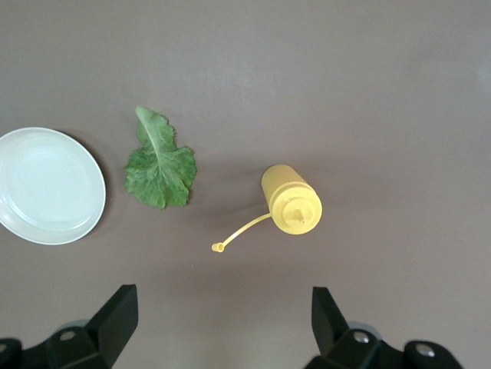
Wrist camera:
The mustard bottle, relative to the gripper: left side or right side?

right

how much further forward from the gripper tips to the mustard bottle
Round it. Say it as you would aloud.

nineteen centimetres

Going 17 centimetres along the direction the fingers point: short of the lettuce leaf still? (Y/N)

Y

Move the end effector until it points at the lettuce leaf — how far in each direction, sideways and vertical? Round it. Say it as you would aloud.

thirteen centimetres to the left, six centimetres up

